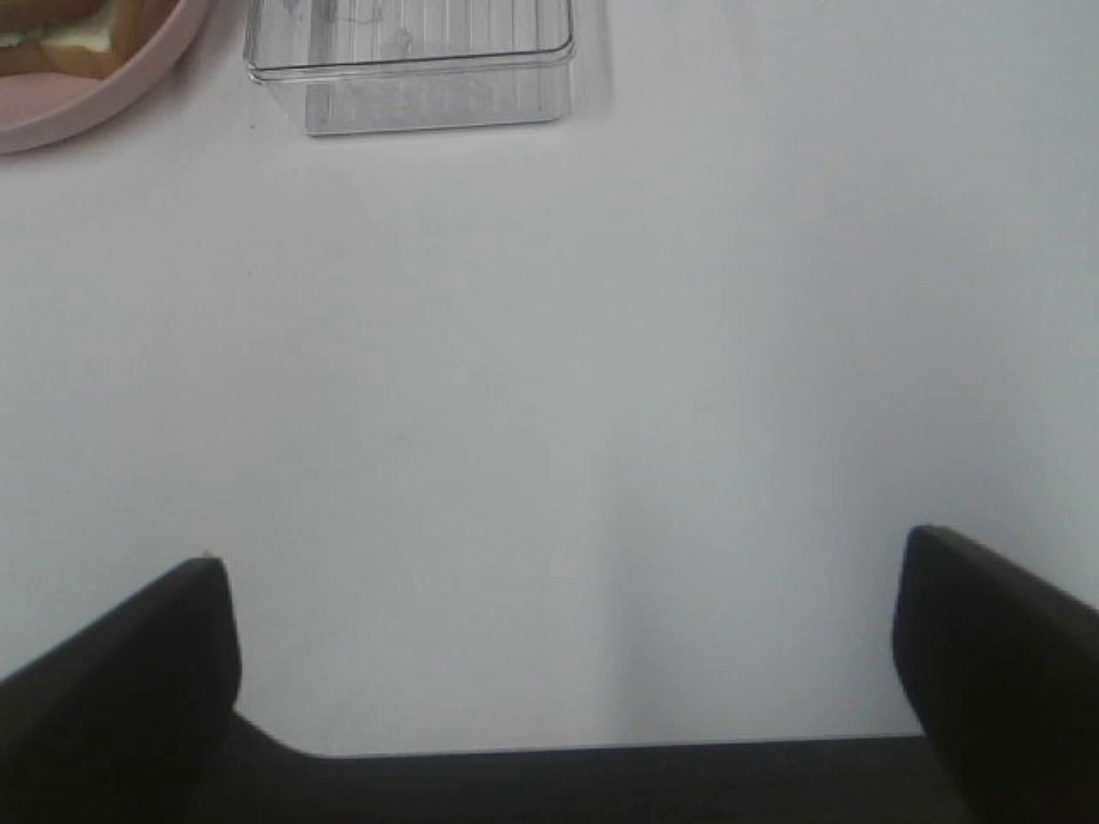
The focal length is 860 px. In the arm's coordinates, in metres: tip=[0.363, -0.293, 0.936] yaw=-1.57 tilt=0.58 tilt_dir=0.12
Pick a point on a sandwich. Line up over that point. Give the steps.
Sandwich: pixel (60, 31)
Going straight down, the gripper lands at: (577, 578)
Error right in the picture ≈ -0.227 m
Error up in the picture ≈ 0.236 m
Picture right, in the arm's axes = (cos(yaw), sin(yaw)) = (cos(-1.57), sin(-1.57)) = (0.001, -1.000)
Picture up, in the arm's axes = (-sin(yaw), cos(yaw)) = (1.000, 0.001)
Move = error right × picture right + error up × picture up = -0.227 × (0.001, -1.000) + 0.236 × (1.000, 0.001) = (0.236, 0.227) m
Target = tip + move = (0.363, -0.293) + (0.236, 0.227) = (0.599, -0.066) m
Length of the move = √(0.236² + 0.227²) = 0.327 m
Lined up to begin with (within 0.02 m)? 0.327 ≥ 0.02, so no
